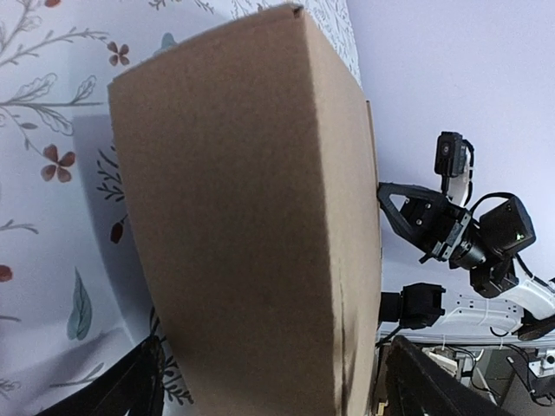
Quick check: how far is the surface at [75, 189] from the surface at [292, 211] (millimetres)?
~81 millimetres
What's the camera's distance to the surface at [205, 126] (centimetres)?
~6.5 centimetres
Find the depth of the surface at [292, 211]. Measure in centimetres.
~6.3 centimetres
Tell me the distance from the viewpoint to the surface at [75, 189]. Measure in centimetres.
~9.0 centimetres
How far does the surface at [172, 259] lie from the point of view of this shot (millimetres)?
~78 millimetres
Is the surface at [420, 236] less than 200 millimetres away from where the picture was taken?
no
